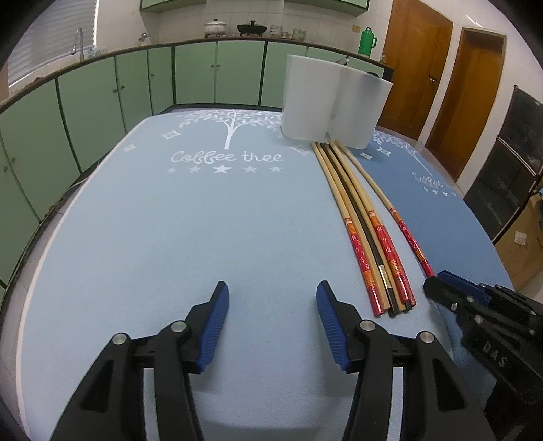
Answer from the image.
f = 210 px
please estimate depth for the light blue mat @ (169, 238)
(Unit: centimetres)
The camera is 14.6 centimetres from the light blue mat @ (169, 238).
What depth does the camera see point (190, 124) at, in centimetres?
Estimated at 29.4 centimetres.
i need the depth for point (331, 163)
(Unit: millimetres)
That's 244 millimetres.
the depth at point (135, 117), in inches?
I'd say 50.8 inches.
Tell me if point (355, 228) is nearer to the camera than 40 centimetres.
Yes.
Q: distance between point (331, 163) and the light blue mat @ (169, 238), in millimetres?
approx 197 millimetres
